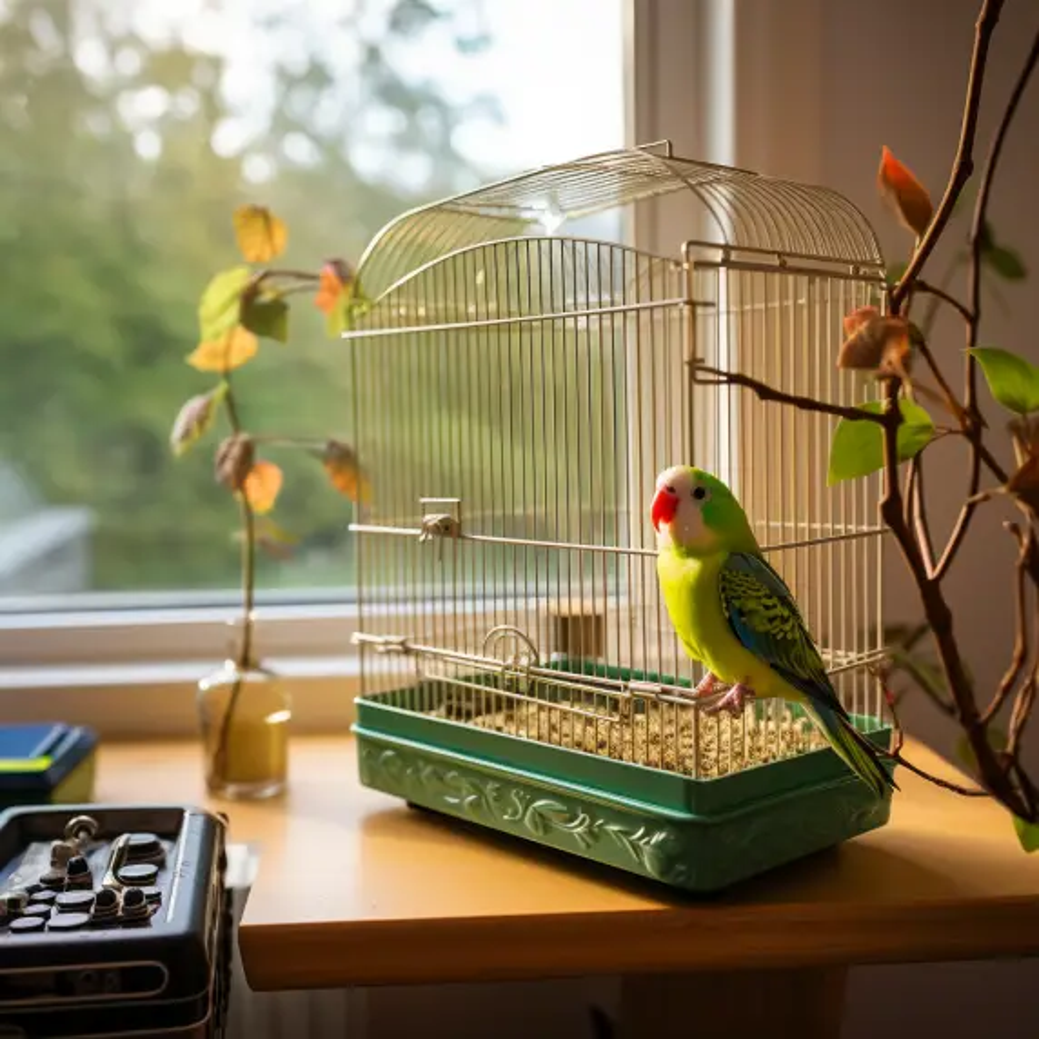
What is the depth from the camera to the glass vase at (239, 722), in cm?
117.3
